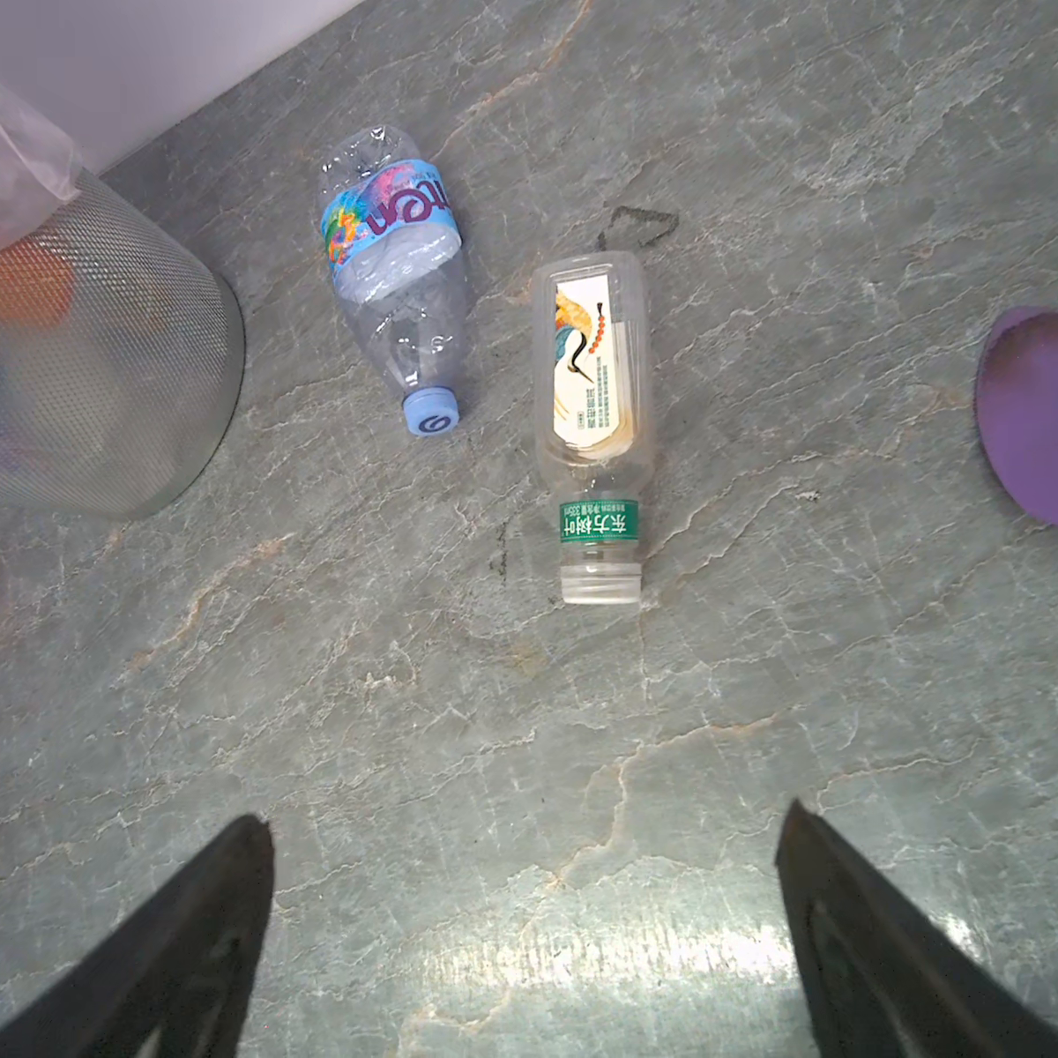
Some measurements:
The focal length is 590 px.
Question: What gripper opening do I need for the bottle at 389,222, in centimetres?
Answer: About 8.2 cm.

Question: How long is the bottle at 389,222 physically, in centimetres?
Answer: About 19.9 cm.

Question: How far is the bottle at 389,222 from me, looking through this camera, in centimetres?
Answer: About 36.4 cm.

